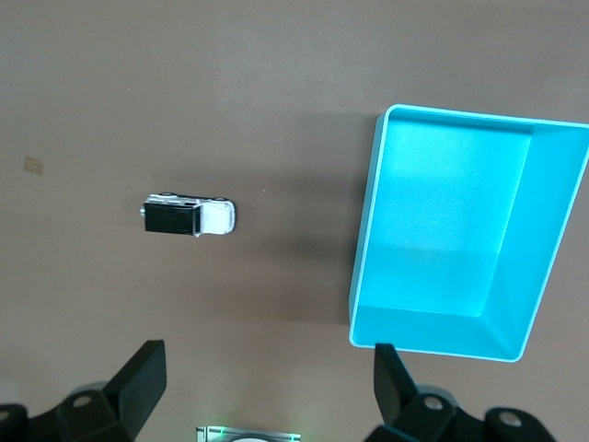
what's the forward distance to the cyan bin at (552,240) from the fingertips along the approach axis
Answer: 27.8 cm in the pointing direction.
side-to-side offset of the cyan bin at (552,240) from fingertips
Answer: 33.4 cm right.
